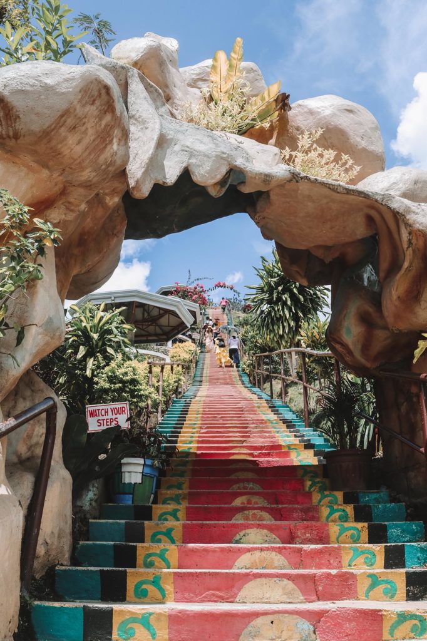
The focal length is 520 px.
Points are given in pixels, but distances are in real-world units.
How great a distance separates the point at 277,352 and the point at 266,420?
1.47m

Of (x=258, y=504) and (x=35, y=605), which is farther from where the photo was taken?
(x=258, y=504)

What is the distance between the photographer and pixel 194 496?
15.9 ft

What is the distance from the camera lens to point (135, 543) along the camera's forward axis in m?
3.81

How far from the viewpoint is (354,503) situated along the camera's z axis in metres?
4.80

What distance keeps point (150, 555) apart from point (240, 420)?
4767 mm

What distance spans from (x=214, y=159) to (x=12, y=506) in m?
2.66

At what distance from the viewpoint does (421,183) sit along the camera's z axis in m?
4.79

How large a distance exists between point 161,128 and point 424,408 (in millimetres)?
2821

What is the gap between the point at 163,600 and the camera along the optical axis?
315 centimetres

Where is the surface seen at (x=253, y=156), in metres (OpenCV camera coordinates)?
(0.31, -1.26, 4.04)

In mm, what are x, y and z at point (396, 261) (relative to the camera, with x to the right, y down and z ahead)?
(1479, -475, 4238)

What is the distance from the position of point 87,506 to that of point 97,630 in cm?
143

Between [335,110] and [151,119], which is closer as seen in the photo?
[151,119]

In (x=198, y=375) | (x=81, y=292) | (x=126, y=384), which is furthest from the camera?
(x=198, y=375)

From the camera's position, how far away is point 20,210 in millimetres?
2648

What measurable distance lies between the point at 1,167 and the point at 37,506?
6.24ft

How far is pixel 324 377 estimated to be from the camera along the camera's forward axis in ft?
25.1

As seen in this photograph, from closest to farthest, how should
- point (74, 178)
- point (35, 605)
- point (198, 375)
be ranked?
1. point (35, 605)
2. point (74, 178)
3. point (198, 375)

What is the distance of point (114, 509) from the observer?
4402 mm

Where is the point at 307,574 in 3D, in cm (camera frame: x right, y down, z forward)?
(58, 156, 321)

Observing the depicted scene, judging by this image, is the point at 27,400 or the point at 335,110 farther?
the point at 335,110

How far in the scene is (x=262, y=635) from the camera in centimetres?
276
